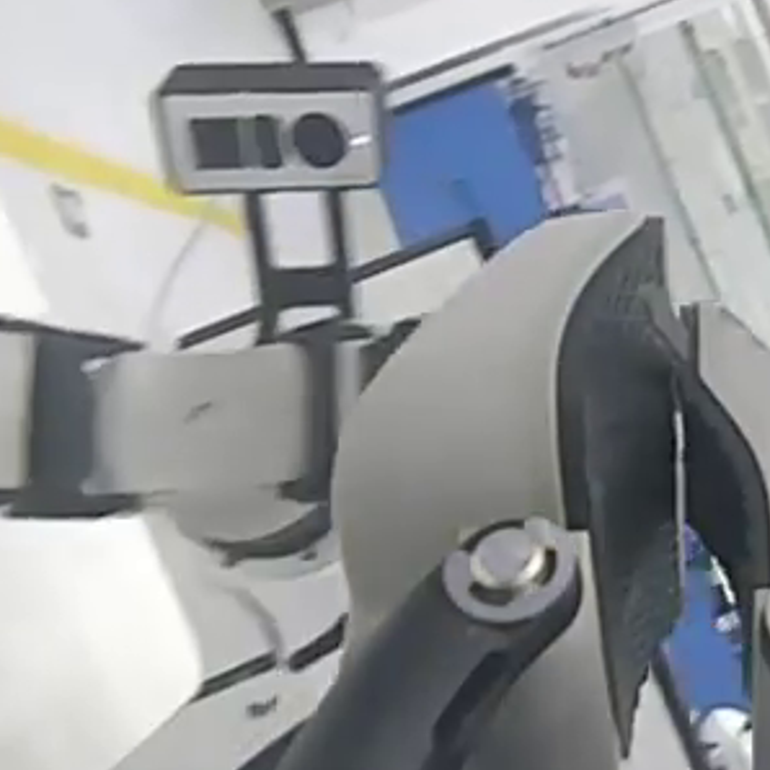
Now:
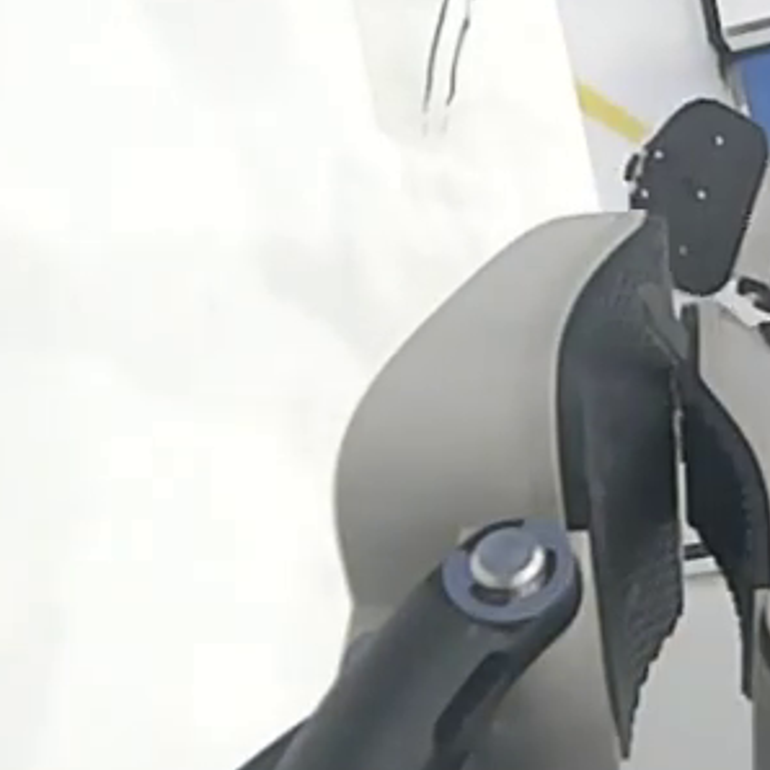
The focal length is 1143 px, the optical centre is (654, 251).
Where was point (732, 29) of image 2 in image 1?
hidden
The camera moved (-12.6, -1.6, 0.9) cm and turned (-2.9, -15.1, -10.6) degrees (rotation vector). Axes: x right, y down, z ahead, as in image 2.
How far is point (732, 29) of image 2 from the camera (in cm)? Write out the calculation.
Same point in image 1: hidden, so can't triangulate
Depth ≈ 348.1 cm
